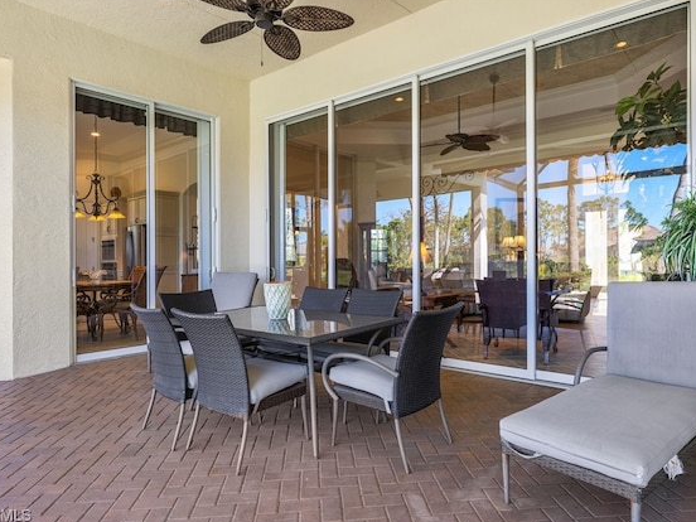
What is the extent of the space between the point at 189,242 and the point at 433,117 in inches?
151

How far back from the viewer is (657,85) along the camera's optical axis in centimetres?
361

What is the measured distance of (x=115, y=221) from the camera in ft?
23.7

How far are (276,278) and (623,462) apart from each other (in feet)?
16.8

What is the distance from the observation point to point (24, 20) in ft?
13.8

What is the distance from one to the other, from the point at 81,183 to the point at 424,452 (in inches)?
301

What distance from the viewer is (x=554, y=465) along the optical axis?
5.96 feet

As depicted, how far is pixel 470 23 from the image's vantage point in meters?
4.11

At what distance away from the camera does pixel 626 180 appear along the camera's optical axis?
4.84 metres

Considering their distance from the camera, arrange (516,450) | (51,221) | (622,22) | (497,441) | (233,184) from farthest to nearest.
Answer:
(233,184) > (51,221) > (622,22) > (497,441) > (516,450)

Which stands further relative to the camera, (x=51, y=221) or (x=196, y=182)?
(x=196, y=182)

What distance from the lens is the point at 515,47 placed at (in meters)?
3.94

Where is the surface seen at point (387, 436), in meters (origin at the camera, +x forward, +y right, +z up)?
(2.72, 0.25, -1.12)

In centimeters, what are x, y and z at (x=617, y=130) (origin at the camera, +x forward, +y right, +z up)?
(494, 310, 151)

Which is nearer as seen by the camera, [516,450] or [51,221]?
[516,450]

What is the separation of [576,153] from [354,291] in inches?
207

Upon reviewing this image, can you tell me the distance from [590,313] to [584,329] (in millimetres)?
277

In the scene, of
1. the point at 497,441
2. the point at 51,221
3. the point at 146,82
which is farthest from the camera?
the point at 146,82

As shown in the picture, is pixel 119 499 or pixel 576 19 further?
pixel 576 19

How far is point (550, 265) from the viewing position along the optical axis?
15.4 feet

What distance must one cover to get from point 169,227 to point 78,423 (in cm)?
318

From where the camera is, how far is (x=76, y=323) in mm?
4655

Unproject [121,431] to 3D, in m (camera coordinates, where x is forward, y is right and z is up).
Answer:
(2.83, -1.50, -1.13)
